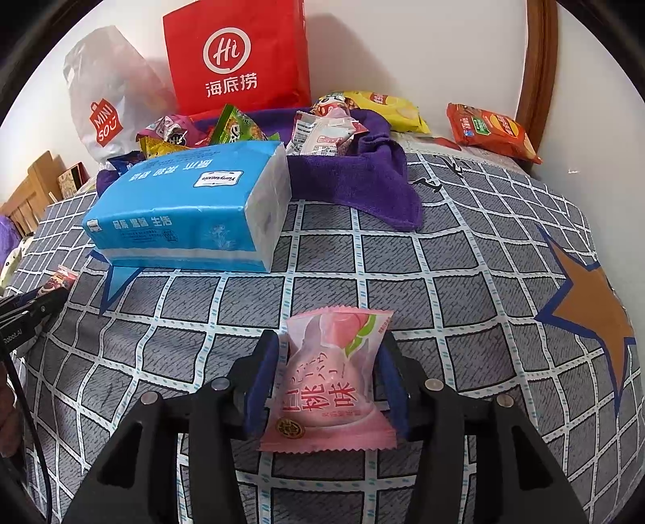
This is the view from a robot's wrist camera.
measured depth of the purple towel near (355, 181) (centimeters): 18.1
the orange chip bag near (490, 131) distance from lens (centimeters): 31.1
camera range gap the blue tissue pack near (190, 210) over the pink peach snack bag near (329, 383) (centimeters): 2.1
